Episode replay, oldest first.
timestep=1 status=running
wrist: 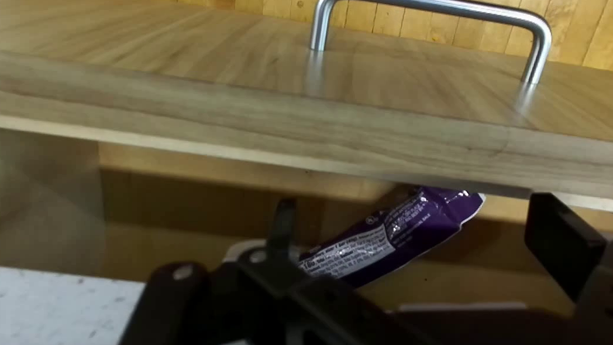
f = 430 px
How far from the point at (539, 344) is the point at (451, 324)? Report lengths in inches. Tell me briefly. That's roughly 0.7 inches.
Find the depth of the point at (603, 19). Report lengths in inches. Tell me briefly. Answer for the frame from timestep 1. I'd say 27.2 inches.
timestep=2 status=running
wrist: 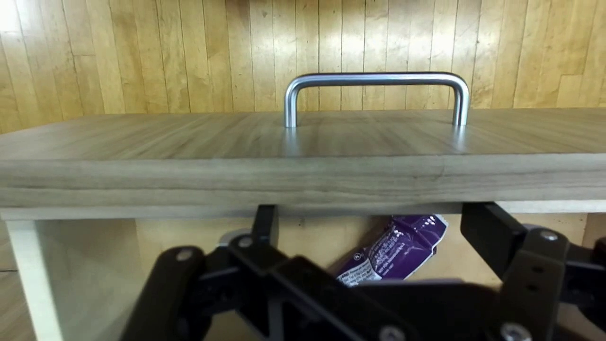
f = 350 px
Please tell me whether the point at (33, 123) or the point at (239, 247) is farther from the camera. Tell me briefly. Looks like the point at (33, 123).
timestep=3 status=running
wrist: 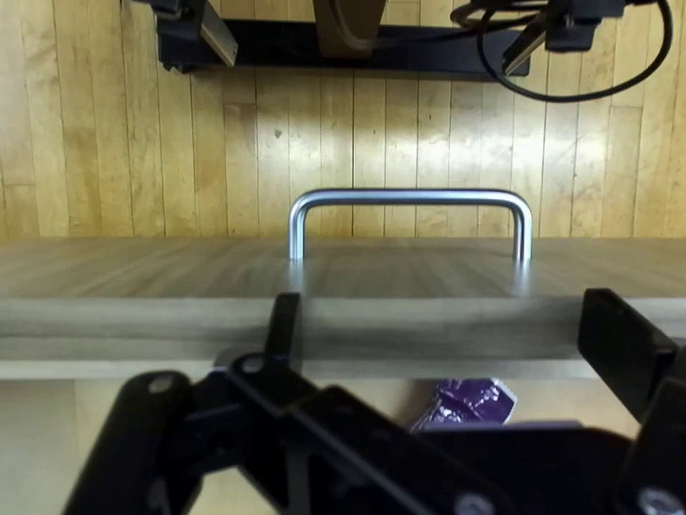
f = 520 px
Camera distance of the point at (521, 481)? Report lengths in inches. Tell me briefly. The depth is 3.3 inches.
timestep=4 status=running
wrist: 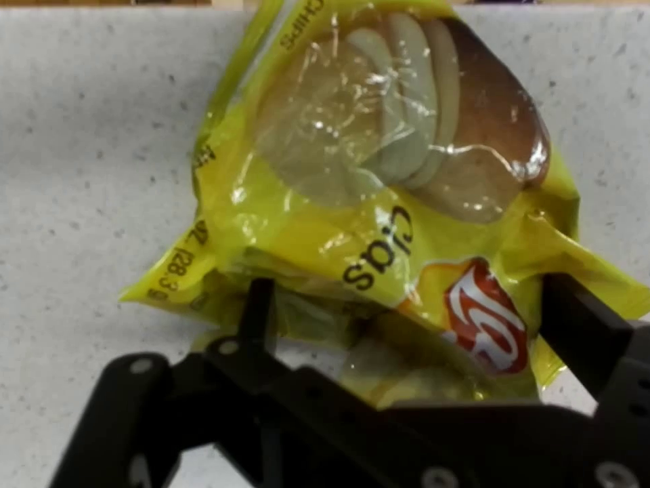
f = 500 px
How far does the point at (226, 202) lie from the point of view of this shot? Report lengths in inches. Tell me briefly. It's roughly 4.8 inches from the lens.
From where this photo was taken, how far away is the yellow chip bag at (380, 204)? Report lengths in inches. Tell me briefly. Maybe 4.7 inches.
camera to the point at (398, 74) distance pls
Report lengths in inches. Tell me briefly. Looks like 4.6 inches.
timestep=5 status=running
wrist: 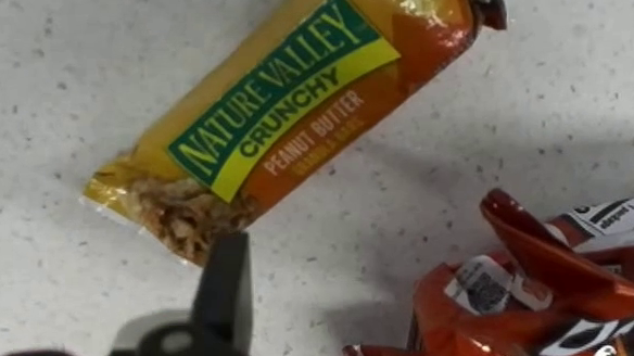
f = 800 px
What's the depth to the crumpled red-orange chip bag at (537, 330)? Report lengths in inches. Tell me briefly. 8.6 inches from the camera.
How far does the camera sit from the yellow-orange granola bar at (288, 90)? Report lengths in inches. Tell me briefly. Roughly 8.7 inches.
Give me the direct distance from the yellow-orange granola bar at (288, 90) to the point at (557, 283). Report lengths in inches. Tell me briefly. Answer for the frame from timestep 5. I'd say 3.6 inches.
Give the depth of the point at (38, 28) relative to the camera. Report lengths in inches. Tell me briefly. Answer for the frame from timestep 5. It's roughly 9.1 inches from the lens.
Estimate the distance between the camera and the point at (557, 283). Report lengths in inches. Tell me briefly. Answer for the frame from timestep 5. I'd estimate 8.5 inches.
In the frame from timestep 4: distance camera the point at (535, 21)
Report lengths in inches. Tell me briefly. Somewhere near 5.4 inches.
